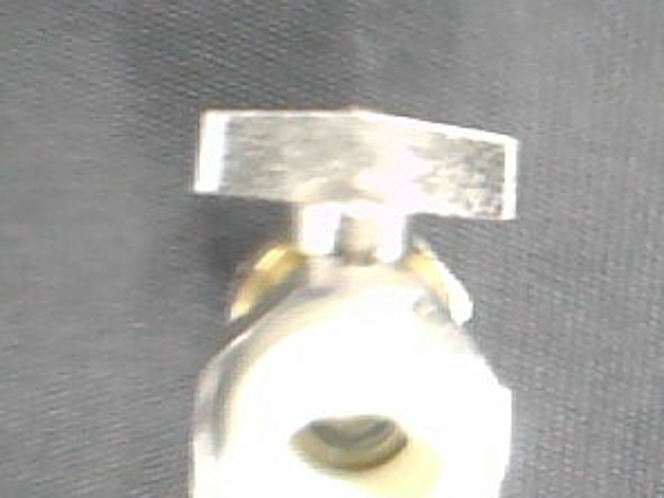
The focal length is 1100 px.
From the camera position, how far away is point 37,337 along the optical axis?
202 mm

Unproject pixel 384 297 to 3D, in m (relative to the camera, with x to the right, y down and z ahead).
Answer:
(0.006, 0.006, 0.133)

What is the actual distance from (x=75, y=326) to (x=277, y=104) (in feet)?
0.179

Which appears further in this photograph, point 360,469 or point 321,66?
point 321,66

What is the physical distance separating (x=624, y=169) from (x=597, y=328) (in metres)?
0.029

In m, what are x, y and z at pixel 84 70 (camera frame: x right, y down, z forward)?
(-0.043, -0.031, 0.189)

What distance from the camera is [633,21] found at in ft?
0.624

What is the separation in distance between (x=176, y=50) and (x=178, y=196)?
0.026 meters

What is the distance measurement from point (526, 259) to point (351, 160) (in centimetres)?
7.7

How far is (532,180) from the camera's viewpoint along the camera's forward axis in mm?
195

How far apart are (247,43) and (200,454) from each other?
8.3 centimetres

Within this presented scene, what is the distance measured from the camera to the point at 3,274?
0.199 m

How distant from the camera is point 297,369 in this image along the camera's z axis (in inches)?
4.98

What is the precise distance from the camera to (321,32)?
0.189 m

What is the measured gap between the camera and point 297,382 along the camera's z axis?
0.126 metres

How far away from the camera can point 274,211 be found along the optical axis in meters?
0.196

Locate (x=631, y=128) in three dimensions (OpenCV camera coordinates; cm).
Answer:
(5.3, -2.1, 19.5)

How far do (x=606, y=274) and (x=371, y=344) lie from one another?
0.290 feet

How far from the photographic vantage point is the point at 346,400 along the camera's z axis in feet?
0.413

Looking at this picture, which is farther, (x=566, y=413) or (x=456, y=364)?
(x=566, y=413)

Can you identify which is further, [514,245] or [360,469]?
[514,245]
